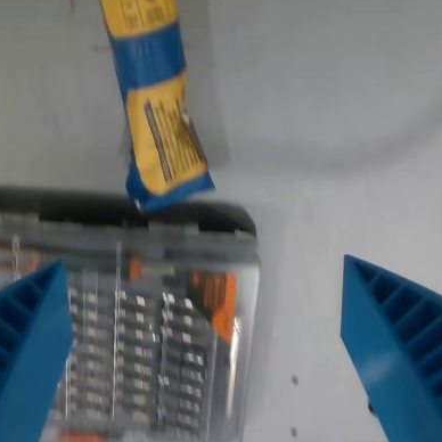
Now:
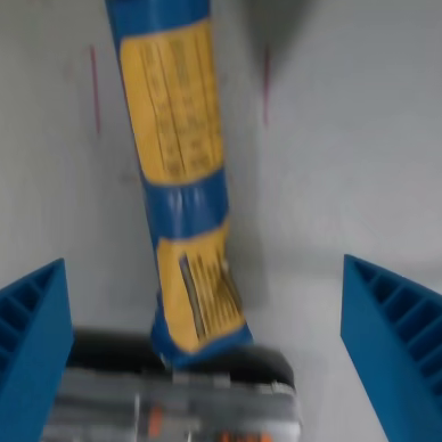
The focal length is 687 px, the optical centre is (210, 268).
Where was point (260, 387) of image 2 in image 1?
[224, 235]
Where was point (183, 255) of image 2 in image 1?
[147, 102]
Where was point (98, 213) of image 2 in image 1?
[76, 82]
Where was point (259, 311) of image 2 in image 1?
[221, 169]
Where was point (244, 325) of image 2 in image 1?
[206, 172]
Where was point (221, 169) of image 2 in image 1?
[176, 23]
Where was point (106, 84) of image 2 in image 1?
out of view
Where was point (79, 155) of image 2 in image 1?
[57, 28]
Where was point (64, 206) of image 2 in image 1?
[47, 77]
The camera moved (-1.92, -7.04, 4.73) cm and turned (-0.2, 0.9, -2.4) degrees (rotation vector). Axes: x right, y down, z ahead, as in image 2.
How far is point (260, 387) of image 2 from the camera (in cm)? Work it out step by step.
In image 1: (224, 235)
Lens distortion: small
Corrected for the turn = (224, 235) rotated by (0.2, -0.9, 2.4) degrees = (215, 233)
Parallax in y = 233 - 387 = -154 px
Pixels from centre = 233 - 268 = -35 px
Depth = (focal length * move down - pixels from centre * move ahead) / parallax = (687 * (-7.04) - (-35) * 4.73) / (-154) = (-4836.48 - (-165.55)) / (-154) = -4670.93 / (-154) = 30.3 cm
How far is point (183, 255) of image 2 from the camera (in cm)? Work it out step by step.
In image 1: (147, 102)
Lens distortion: small
Corrected for the turn = (147, 102) rotated by (0.2, -0.9, 2.4) degrees = (143, 96)
Parallax in y = 96 - 255 = -159 px
Pixels from centre = 96 - 268 = -172 px
Depth = (focal length * move down - pixels from centre * move ahead) / parallax = (687 * (-7.04) - (-172) * 4.73) / (-159) = (-4836.48 - (-813.56)) / (-159) = -4022.92 / (-159) = 25.3 cm
